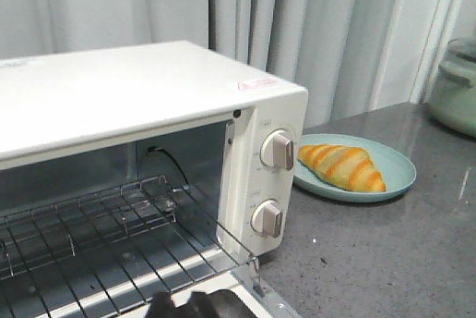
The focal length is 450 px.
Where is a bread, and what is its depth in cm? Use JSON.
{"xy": [345, 167], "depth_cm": 63.8}
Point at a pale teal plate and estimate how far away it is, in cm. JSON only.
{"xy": [398, 172], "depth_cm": 68.2}
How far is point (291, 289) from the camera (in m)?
0.47
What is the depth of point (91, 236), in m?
0.49
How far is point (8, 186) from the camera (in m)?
0.46
